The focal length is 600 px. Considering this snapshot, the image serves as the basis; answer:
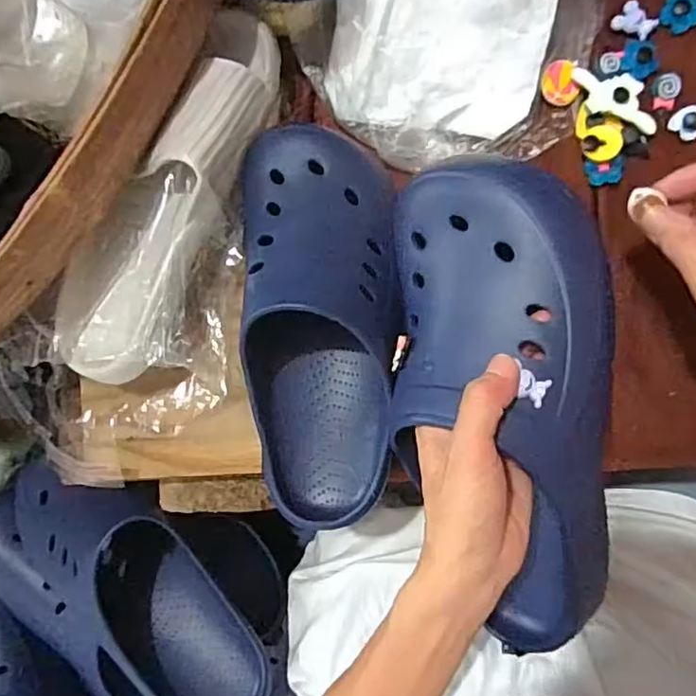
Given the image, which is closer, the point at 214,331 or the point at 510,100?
the point at 214,331

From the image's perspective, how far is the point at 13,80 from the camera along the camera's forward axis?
0.390 m

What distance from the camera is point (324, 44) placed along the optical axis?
1.351 feet

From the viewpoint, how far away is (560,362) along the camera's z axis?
0.305 meters

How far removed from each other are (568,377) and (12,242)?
314mm

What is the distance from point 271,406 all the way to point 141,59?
221 mm

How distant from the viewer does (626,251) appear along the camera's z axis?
1.310ft

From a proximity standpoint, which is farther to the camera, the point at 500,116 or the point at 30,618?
the point at 30,618

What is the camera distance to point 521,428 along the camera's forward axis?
0.976 ft

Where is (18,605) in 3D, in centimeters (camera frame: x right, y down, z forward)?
(-30.5, 23.9, 54.8)

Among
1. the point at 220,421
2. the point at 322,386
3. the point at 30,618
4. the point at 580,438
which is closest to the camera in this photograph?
the point at 580,438

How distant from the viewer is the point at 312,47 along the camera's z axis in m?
0.413

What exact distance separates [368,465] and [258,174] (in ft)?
0.659

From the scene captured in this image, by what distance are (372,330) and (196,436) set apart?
0.180 m

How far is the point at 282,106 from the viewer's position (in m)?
0.439

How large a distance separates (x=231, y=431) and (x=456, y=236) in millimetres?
229

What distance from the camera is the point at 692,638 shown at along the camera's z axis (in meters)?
0.432

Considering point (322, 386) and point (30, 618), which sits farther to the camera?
point (30, 618)

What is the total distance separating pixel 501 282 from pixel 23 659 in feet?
1.822

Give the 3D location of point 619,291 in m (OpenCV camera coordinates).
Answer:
(0.177, -0.036, 0.393)

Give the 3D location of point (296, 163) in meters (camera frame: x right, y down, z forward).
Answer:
(-0.033, -0.118, 0.391)

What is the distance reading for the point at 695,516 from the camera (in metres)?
0.491

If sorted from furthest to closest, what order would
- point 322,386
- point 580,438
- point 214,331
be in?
point 322,386
point 214,331
point 580,438
